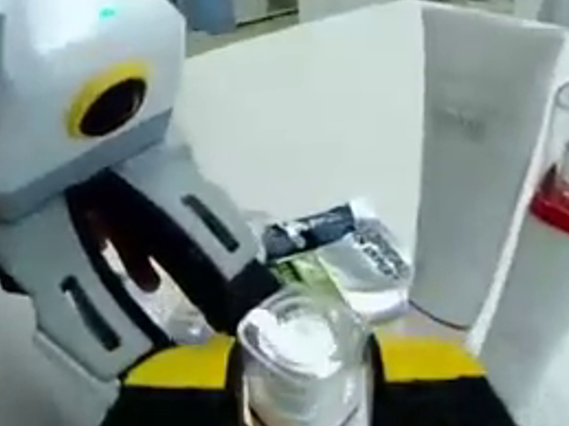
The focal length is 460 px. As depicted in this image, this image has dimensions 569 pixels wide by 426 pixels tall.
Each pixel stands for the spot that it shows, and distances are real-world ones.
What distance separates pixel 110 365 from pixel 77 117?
0.251 ft

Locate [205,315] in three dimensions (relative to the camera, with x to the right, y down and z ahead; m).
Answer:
(-0.032, 0.042, 0.182)

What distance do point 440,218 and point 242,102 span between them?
407mm

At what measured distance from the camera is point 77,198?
152mm

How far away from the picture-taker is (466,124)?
17.6 centimetres

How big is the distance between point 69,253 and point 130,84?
62 millimetres

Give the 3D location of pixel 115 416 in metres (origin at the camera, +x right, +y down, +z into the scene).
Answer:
(-0.031, 0.039, 0.076)

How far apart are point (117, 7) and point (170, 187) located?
76 millimetres

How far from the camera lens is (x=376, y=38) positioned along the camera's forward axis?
2.591 feet

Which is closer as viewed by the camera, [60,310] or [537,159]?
[60,310]

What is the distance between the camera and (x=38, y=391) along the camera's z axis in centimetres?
23.6

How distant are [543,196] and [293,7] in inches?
158.82

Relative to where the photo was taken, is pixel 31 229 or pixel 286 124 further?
pixel 286 124

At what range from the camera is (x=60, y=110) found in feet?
0.34

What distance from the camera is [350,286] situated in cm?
30.0

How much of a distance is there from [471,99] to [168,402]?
0.15m

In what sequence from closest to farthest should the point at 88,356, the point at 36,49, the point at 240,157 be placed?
the point at 36,49 → the point at 88,356 → the point at 240,157

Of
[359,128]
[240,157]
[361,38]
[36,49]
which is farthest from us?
[361,38]

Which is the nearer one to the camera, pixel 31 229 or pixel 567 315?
pixel 31 229

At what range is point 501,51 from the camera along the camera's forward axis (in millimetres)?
153

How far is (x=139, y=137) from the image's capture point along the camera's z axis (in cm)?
15.1

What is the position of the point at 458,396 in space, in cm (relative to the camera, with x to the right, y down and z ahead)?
(3.1, 3.6, 7.8)

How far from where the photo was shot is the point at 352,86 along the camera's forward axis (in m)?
0.59
